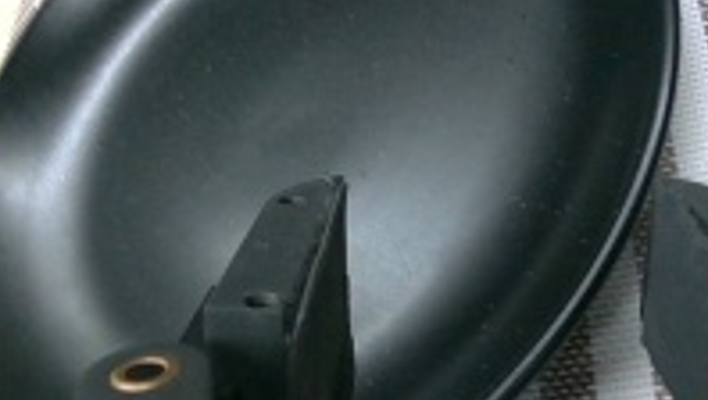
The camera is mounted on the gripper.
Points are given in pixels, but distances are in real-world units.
Input: Please estimate how far the spot at (237,180) lies from the spot at (584,391).
Output: 4.3 in
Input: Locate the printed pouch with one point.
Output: I can't answer that: there isn't a printed pouch in the photo.
Input: Work out whether the spot at (577,112) or the spot at (327,16) is the more distant one.
Output: the spot at (327,16)
Input: At which pixel can you see a plate, and how far away, in inches?
Output: (337,26), 8.7 in
